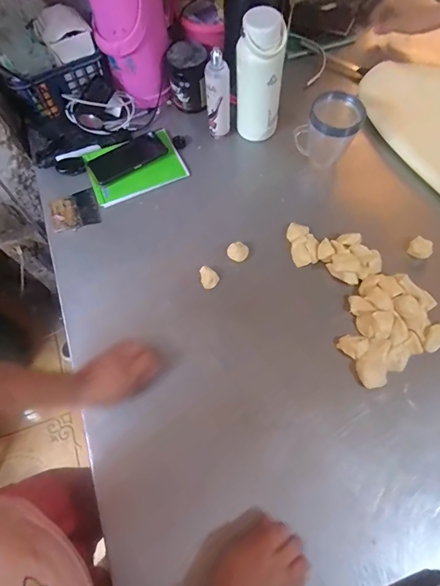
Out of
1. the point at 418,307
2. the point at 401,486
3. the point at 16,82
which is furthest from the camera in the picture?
the point at 16,82

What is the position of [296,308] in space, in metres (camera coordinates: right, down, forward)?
(0.150, 0.030, 0.673)

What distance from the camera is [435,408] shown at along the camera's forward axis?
57.0 centimetres

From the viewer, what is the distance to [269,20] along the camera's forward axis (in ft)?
1.974

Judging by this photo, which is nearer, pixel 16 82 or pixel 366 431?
pixel 366 431

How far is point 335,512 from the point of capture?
1.757ft

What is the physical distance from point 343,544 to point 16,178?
1045 millimetres

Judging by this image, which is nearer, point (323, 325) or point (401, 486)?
point (401, 486)

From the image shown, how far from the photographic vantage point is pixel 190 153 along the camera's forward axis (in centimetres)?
81.9

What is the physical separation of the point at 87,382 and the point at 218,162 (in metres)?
0.578

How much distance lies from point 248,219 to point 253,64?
0.378 meters

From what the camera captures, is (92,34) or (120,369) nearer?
(120,369)

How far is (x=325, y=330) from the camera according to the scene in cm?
64.4

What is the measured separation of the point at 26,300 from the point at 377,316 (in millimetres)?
1523

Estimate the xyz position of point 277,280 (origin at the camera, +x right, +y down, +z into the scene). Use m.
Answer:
(0.116, -0.025, 0.696)

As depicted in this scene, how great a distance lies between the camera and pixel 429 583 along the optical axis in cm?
47.0

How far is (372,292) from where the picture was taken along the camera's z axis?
24.82 inches

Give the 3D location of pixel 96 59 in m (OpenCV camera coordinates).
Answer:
(-0.278, -0.528, 0.779)

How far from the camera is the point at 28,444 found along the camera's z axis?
134.9 centimetres

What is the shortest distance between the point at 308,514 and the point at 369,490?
10.2cm

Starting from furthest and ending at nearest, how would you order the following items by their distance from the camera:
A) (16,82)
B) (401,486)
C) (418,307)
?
(16,82)
(418,307)
(401,486)

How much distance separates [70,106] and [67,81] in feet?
0.210

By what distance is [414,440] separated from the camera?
55.3cm
